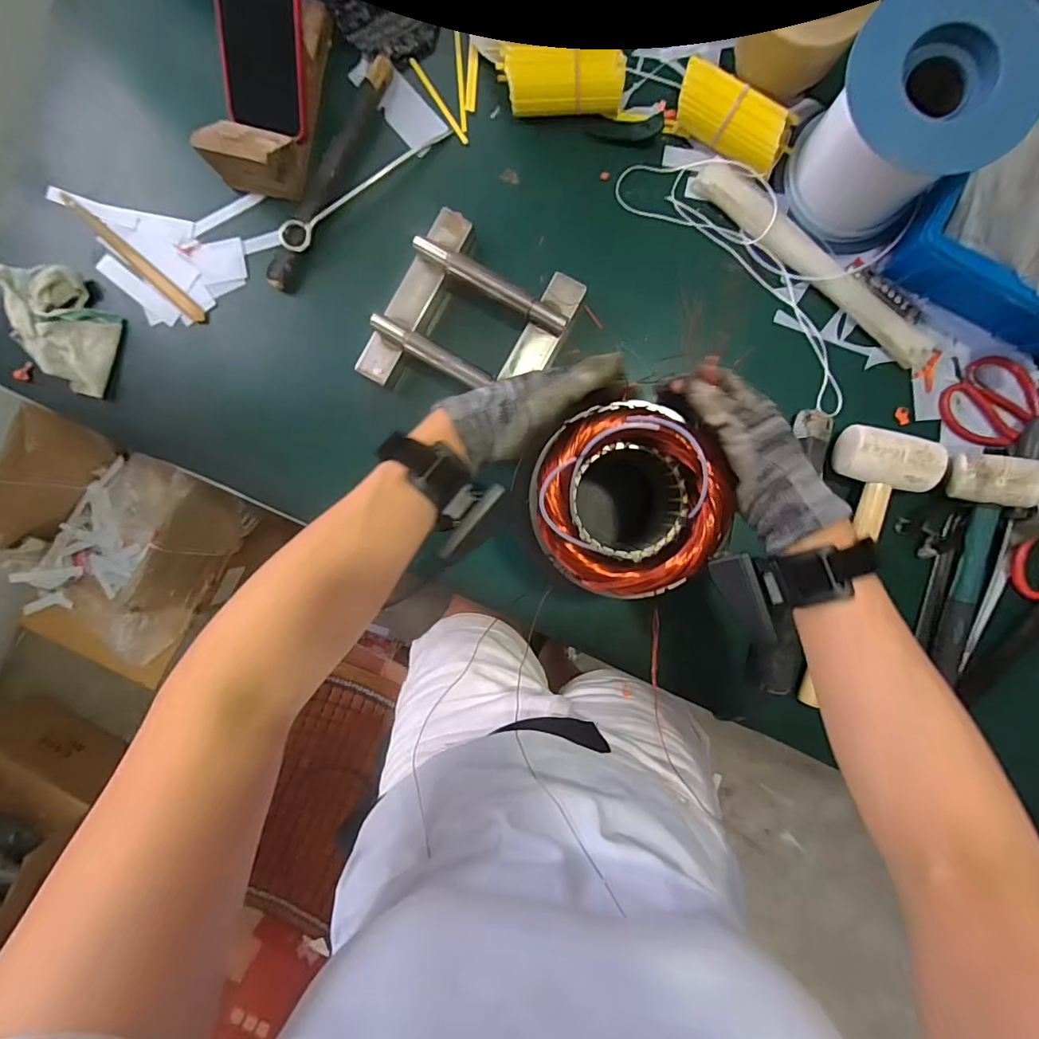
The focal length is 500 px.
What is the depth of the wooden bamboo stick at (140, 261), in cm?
56.4
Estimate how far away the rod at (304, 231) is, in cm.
53.8
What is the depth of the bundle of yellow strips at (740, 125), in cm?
51.1
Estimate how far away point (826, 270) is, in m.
0.514
